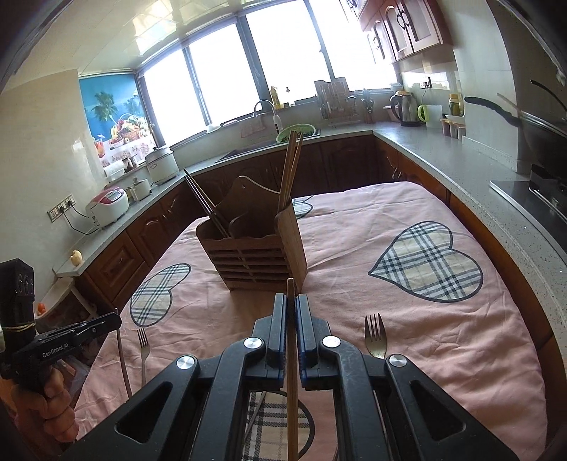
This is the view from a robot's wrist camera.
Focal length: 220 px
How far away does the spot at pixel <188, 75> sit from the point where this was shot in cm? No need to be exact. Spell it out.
One hundred sixty-one centimetres
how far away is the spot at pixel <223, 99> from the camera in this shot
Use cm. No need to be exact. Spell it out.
One hundred seventy-nine centimetres
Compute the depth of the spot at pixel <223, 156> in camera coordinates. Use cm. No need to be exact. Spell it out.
One hundred sixty-six centimetres
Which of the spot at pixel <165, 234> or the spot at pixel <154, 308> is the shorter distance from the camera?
The spot at pixel <154, 308>
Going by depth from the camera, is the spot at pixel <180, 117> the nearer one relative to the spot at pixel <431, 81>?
No
